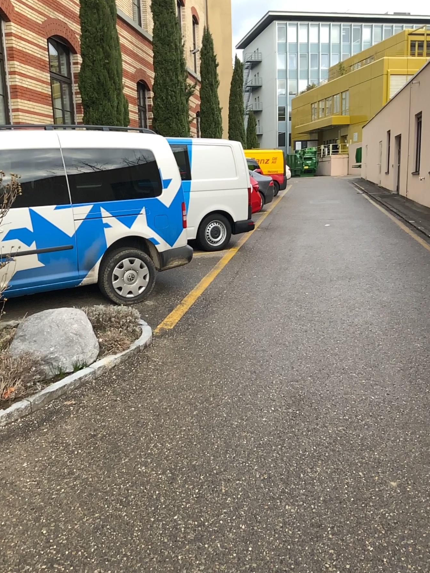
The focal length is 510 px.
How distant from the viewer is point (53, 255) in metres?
4.97

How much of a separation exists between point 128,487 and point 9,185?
224 cm

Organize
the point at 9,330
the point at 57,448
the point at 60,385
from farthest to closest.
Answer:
the point at 9,330
the point at 60,385
the point at 57,448

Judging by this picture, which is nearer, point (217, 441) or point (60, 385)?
point (217, 441)

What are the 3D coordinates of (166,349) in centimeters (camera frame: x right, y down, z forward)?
(-40, 52, 425)

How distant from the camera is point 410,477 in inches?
100

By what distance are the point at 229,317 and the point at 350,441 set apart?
2250 millimetres

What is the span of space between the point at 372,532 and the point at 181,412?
1.38m

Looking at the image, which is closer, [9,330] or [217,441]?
[217,441]

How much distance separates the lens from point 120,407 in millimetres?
3290

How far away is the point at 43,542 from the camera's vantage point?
215 centimetres

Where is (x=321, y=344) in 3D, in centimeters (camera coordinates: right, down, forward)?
(89, 48, 429)

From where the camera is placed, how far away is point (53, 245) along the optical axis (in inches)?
192

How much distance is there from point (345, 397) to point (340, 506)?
1.11 m

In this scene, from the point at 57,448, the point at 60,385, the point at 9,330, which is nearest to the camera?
the point at 57,448

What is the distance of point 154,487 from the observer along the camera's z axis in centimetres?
250

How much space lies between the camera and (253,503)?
2.38 metres

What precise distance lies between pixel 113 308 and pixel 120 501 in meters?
2.50

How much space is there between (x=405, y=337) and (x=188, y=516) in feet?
9.29

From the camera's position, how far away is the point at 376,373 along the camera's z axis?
3749mm

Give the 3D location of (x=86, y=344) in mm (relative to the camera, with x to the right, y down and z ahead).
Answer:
(-929, 422, 3738)

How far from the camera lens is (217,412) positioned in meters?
3.23
